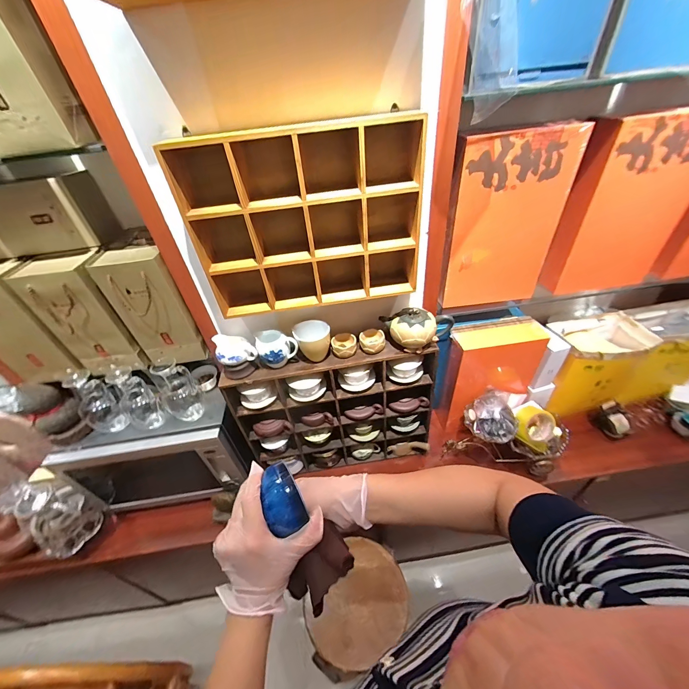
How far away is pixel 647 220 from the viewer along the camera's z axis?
71.0cm

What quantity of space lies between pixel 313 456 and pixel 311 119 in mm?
844

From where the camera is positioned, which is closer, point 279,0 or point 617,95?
point 279,0

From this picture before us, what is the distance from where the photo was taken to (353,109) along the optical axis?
501 millimetres

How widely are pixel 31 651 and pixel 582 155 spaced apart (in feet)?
8.260

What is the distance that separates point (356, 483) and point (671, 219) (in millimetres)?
930

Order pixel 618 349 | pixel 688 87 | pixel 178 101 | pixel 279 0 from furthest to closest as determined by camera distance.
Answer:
pixel 618 349
pixel 688 87
pixel 178 101
pixel 279 0

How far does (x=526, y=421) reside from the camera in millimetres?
939

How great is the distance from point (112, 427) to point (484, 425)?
988 mm

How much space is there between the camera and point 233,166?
17.82 inches

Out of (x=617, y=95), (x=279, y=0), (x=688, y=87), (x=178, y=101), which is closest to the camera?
(x=279, y=0)

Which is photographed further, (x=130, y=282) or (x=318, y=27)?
(x=130, y=282)

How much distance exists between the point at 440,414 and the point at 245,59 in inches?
39.59

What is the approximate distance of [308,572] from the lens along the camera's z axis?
0.320 m

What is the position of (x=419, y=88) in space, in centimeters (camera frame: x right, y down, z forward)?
(12.0, -41.0, 48.1)

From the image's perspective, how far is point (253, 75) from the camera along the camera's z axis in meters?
0.459

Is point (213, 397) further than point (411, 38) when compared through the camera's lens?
Yes

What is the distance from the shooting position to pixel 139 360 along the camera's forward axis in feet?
2.398

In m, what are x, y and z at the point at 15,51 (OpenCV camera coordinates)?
(-0.421, -0.375, 0.385)

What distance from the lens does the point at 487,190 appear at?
1.998 feet

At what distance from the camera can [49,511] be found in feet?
2.673

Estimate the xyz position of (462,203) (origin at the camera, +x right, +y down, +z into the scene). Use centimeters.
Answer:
(24.7, -29.6, 63.2)

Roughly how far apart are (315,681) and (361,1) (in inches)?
70.12
